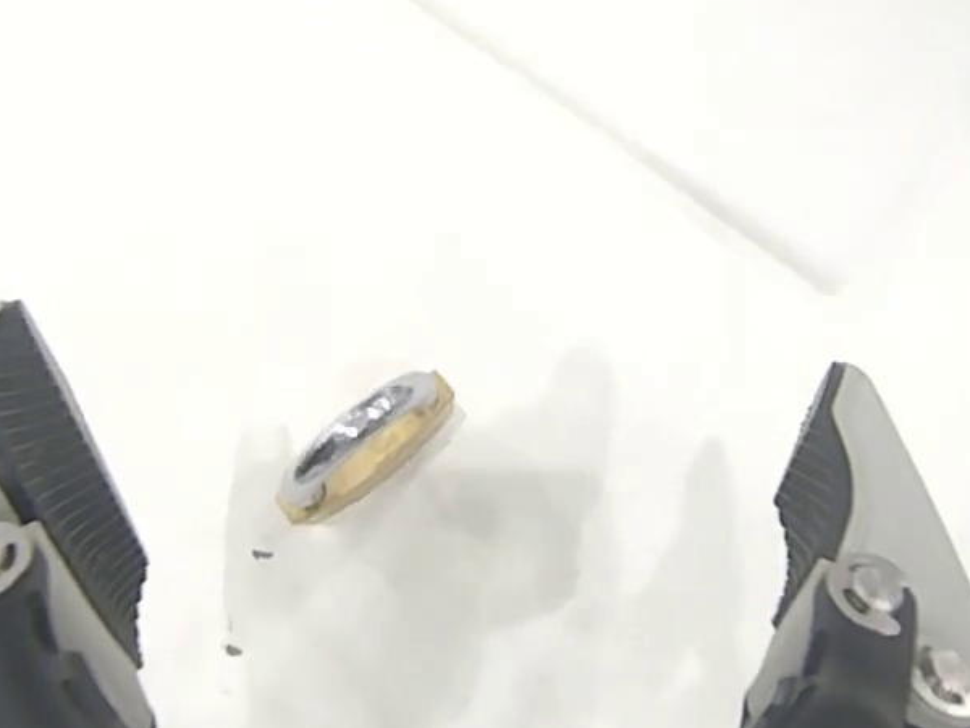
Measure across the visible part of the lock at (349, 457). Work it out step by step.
True size ≈ 5.1 cm
Endpoints: (279, 508), (449, 387)
Size in pixels = sqrt((449 - 279)^2 + (508 - 387)^2) = 209 px
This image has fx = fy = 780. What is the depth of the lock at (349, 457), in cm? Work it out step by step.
Depth = focal length * true size / size in pixels = 780 * 5.1 / 209 = 19.0 cm
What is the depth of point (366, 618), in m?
0.192
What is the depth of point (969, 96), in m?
0.230
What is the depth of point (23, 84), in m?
0.220
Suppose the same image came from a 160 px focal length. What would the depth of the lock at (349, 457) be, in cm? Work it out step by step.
Depth = focal length * true size / size in pixels = 160 * 5.1 / 209 = 3.9 cm
